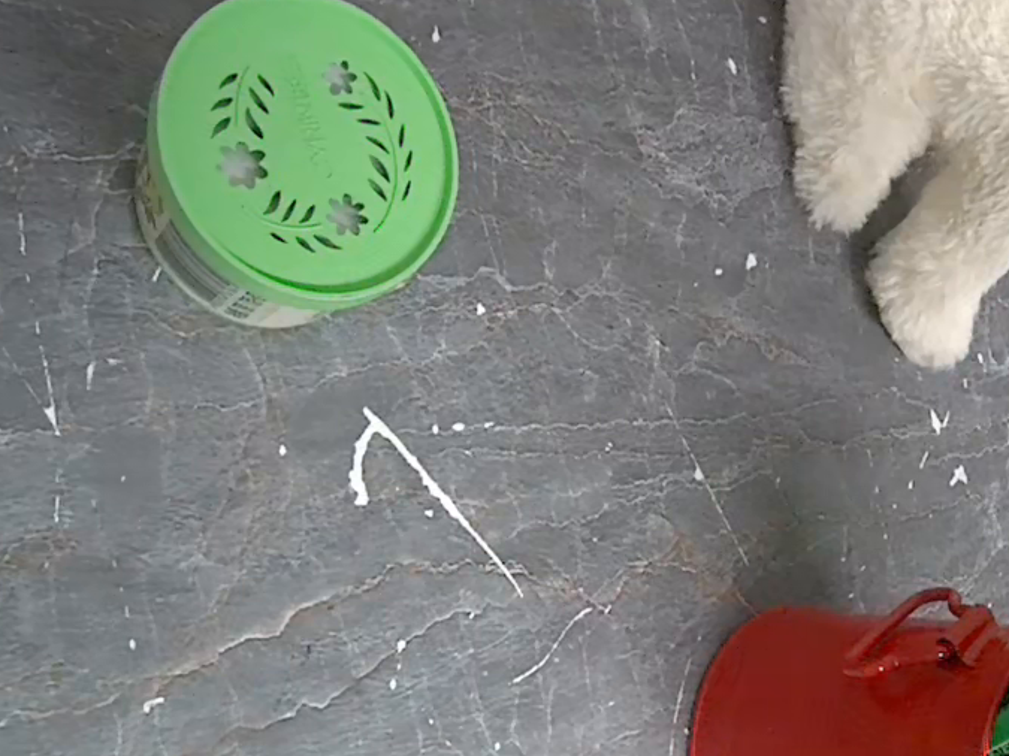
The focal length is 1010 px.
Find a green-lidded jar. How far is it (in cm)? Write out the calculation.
Pixel: (305, 151)
Opposite edges: (151, 131), (455, 193)
Size in pixels = sqrt((455 - 151)**2 + (193 - 131)**2) = 310 px
Real size ~ 6.6 cm
Depth = focal length * real size / size in pixels = 1010 * 6.6 / 310 = 21.5 cm
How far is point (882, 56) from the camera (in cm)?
34.0
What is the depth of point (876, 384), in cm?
39.6
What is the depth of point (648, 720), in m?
0.32
